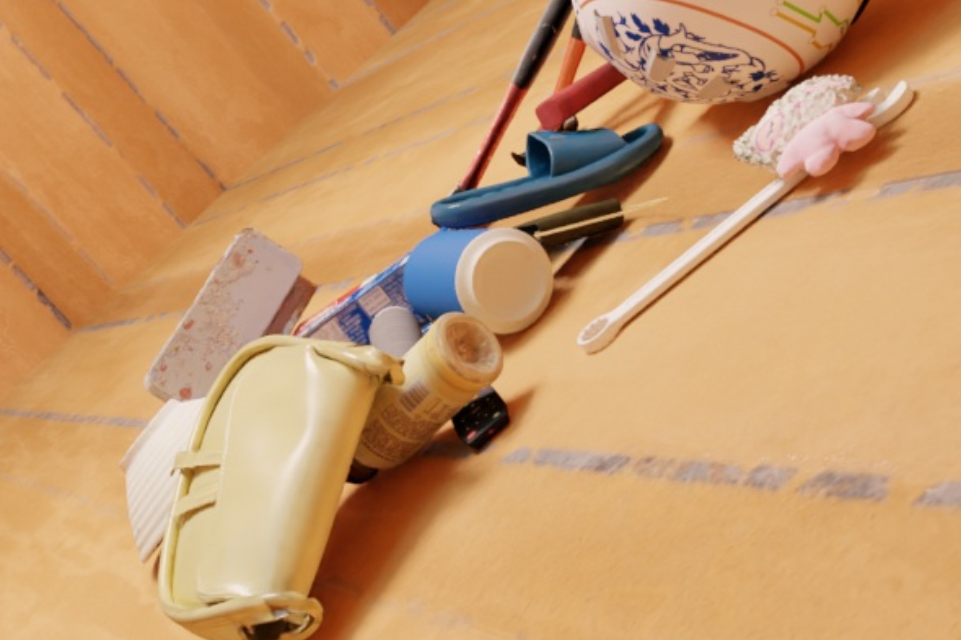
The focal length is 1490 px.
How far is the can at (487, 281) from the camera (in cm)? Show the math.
Opposite edges: (402, 279), (553, 279)
True span ~ 11.9 cm
Span in the image = 553 - 402 = 151 px
Depth = focal length * true span / span in the image = 1490 * 11.9 / 151 = 117.4 cm
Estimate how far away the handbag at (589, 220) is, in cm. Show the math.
Opposite edges: (531, 237), (665, 199)
True span ~ 10.4 cm
Span in the image = sqrt((665 - 531)**2 + (237 - 199)**2) = 139 px
Depth = focal length * true span / span in the image = 1490 * 10.4 / 139 = 111.5 cm
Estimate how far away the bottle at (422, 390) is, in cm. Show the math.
Opposite edges: (349, 480), (494, 334)
True span ~ 14.4 cm
Span in the image = sqrt((494 - 349)**2 + (480 - 334)**2) = 206 px
Depth = focal length * true span / span in the image = 1490 * 14.4 / 206 = 104.2 cm
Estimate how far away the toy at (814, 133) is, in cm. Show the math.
Opposite edges: (738, 159), (854, 78)
True span ~ 9.1 cm
Span in the image = sqrt((854 - 738)**2 + (159 - 78)**2) = 141 px
Depth = focal length * true span / span in the image = 1490 * 9.1 / 141 = 96.2 cm
